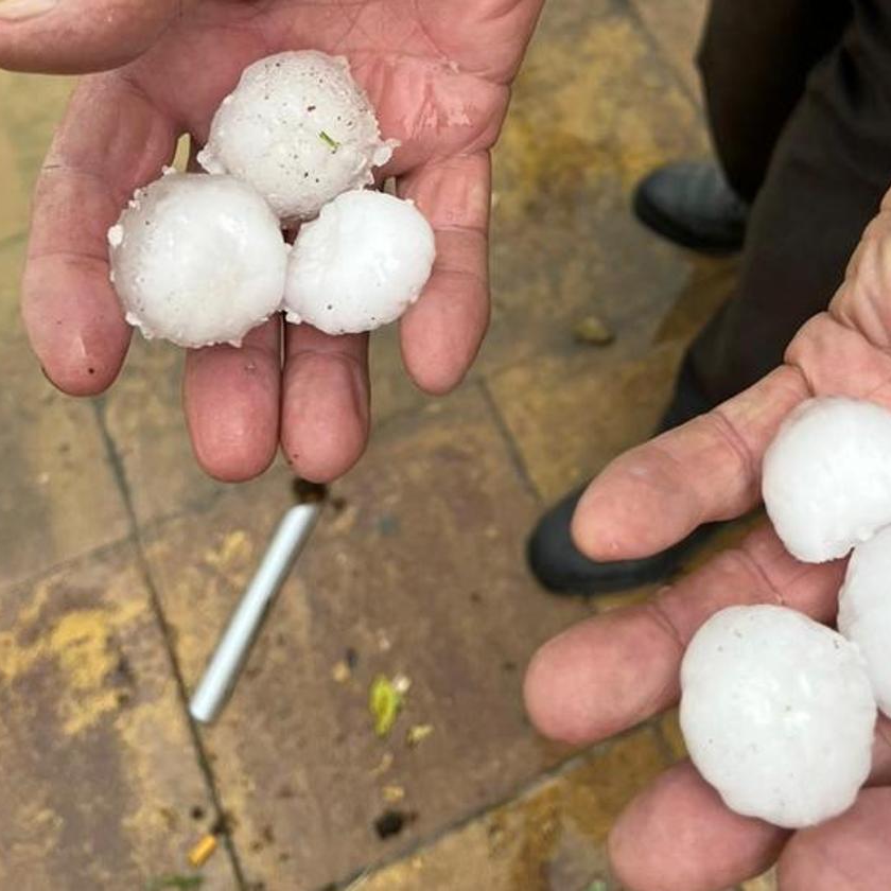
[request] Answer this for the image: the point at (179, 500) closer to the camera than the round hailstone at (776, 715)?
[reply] no
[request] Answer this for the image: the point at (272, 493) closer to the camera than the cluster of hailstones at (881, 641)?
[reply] no
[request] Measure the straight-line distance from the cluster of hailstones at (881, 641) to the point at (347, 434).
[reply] Roughly 121 millimetres.
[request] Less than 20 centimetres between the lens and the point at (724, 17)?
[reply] no
